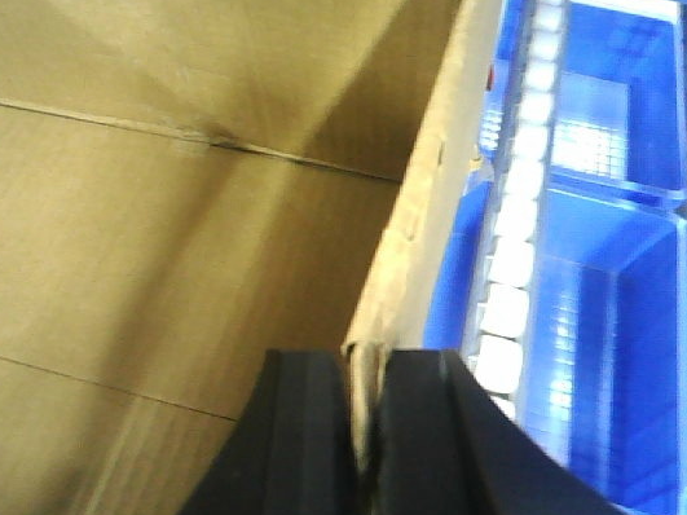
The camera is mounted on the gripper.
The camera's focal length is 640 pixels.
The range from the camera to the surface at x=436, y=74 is 29.0 centimetres.
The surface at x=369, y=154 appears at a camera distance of 35.3 centimetres.
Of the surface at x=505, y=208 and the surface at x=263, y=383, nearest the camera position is the surface at x=263, y=383.
